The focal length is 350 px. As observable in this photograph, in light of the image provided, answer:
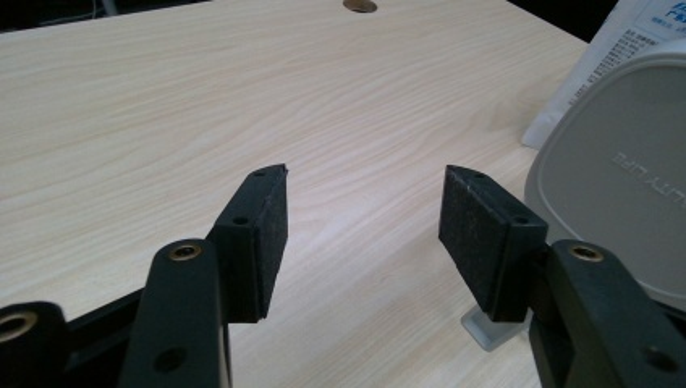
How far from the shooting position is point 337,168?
0.292 metres

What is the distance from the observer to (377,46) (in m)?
0.425

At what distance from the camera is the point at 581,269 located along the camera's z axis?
6.7 centimetres

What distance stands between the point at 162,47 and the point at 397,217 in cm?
30.9

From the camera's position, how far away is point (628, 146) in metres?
0.111

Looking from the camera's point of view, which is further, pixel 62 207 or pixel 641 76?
pixel 62 207

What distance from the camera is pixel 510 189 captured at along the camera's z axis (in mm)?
300

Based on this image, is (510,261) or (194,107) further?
(194,107)

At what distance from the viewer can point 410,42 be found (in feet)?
1.442

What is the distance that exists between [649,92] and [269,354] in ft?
0.661

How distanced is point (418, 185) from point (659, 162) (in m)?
0.188

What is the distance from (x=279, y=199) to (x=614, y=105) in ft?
0.354

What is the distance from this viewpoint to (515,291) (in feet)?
0.270

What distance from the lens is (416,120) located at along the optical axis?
13.57 inches

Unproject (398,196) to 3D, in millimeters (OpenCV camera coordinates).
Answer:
(44, 2, 281)

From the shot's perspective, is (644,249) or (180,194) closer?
(644,249)

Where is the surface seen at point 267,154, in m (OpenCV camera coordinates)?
(-0.063, -0.033, 0.293)

